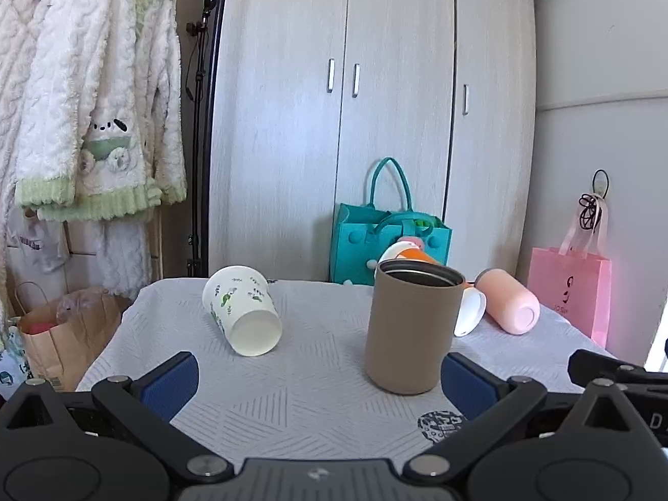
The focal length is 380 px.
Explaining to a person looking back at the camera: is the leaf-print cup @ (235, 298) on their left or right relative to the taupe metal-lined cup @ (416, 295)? right
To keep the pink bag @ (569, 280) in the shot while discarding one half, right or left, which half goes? left
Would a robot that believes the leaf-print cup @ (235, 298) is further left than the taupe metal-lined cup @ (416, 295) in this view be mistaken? no
